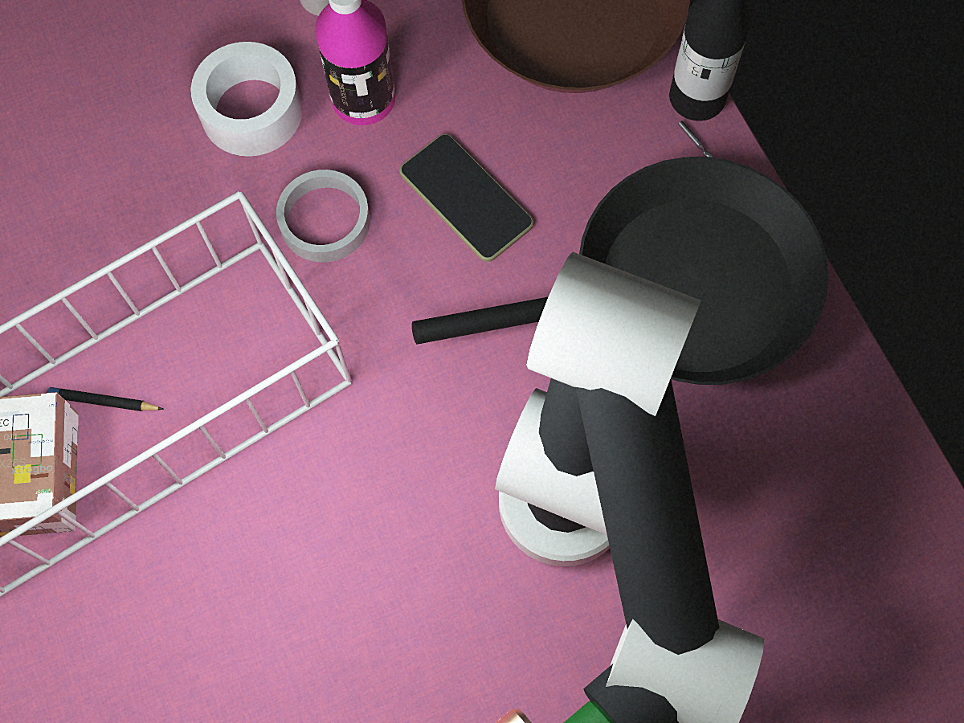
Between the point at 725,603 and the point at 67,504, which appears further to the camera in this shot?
the point at 725,603

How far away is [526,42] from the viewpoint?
4.455ft

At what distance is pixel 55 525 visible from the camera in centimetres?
116.3

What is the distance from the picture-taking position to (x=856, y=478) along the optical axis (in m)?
1.198

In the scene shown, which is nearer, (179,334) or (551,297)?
(551,297)

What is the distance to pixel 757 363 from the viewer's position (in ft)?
3.979

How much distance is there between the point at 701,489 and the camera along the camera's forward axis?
3.924 ft

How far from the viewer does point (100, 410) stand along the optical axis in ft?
4.032

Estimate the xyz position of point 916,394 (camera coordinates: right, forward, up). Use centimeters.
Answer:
(69.6, 203.7, -5.2)

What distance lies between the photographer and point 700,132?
4.343ft

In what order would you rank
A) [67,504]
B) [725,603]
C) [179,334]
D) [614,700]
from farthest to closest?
[179,334]
[725,603]
[67,504]
[614,700]

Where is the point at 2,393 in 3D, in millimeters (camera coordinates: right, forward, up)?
(-464, 1228, -31)

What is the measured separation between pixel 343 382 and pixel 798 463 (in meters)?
0.441

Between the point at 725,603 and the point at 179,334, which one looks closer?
the point at 725,603

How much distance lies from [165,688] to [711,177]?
715 millimetres

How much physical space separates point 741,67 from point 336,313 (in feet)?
4.088

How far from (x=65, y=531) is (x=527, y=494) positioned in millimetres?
456

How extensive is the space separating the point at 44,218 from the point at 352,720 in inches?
23.47

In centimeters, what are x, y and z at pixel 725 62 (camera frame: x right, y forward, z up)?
(23.5, 122.7, 28.9)

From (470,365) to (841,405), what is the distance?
360 mm

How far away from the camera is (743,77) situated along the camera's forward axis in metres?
2.237

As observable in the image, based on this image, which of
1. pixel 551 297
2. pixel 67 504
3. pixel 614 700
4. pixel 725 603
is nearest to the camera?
pixel 551 297

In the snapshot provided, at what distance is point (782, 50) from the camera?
2255 millimetres
